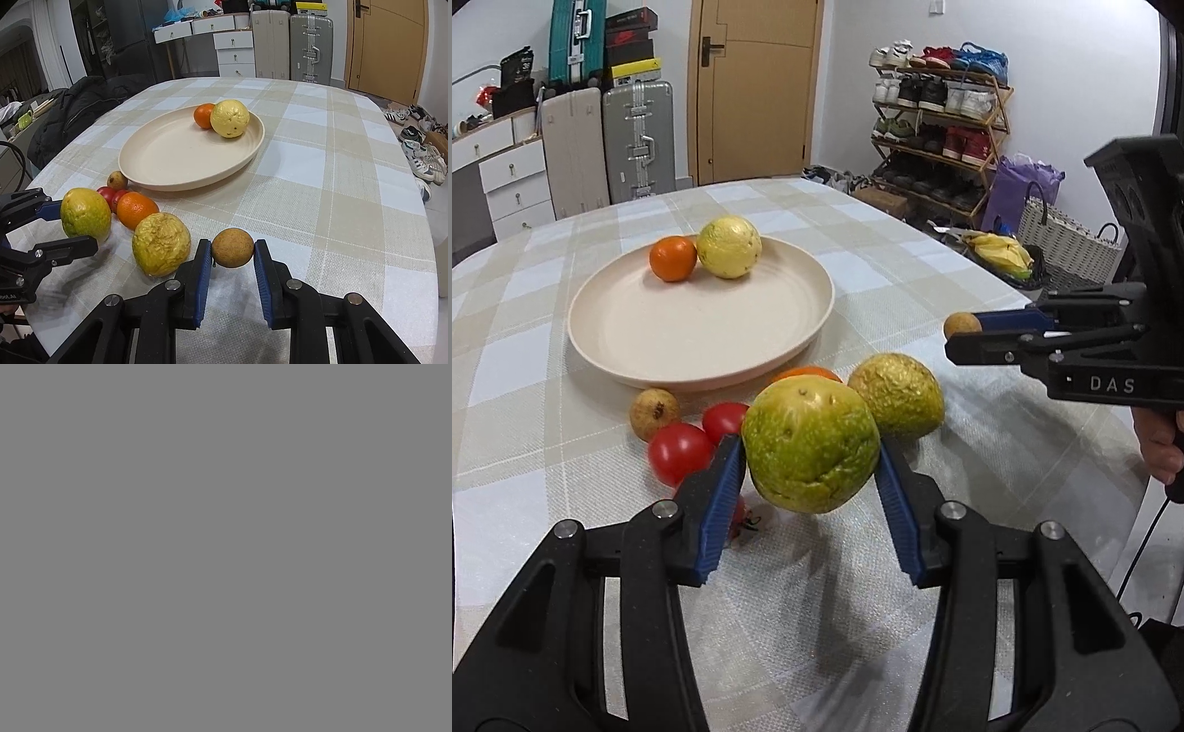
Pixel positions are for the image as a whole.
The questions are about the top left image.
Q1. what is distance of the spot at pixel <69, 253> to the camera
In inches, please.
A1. It's roughly 4.0 in from the lens.

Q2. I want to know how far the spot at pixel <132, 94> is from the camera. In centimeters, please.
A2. Estimated at 89.5 cm.

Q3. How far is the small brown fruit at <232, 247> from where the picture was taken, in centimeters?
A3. I'd estimate 11.5 cm.

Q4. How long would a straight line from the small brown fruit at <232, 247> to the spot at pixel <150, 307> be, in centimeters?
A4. approx 6.5 cm

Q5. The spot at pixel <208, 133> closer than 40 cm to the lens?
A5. Yes

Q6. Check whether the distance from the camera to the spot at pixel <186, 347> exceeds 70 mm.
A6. Yes

